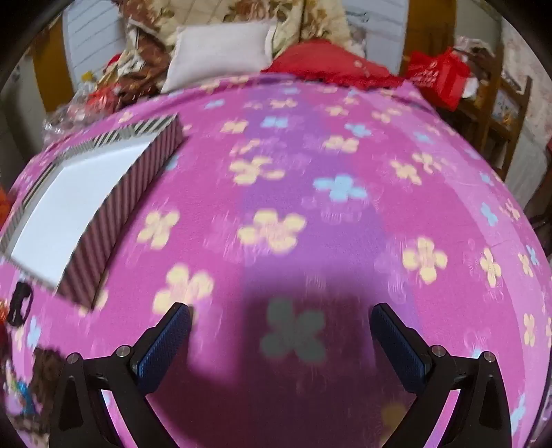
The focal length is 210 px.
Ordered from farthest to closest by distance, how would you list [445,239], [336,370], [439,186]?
[439,186] → [445,239] → [336,370]

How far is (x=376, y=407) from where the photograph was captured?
82 mm

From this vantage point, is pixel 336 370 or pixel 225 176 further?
pixel 225 176

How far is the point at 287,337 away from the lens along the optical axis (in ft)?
0.354

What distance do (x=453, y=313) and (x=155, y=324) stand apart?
0.657 ft

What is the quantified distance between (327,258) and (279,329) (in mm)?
55

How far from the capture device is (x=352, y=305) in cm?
11.7

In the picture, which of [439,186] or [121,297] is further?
[439,186]

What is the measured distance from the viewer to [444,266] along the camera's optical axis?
0.424 ft

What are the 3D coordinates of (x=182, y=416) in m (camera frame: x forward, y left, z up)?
(0.079, 0.052, -0.094)

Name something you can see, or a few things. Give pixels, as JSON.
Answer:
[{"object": "box", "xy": [79, 207]}]

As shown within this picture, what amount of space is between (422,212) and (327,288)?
4.82 inches

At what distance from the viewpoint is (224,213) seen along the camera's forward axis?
15.7 cm

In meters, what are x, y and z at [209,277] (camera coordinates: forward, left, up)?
(0.127, 0.043, -0.021)

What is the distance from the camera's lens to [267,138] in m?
0.222

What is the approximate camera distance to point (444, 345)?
3.78 inches

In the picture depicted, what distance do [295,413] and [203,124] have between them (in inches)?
12.94

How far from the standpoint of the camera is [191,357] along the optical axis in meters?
0.100
